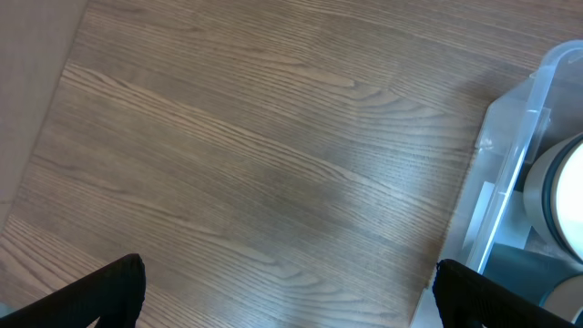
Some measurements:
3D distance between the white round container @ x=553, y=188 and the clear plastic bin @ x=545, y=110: 0.141 m.
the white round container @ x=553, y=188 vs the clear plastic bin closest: The white round container.
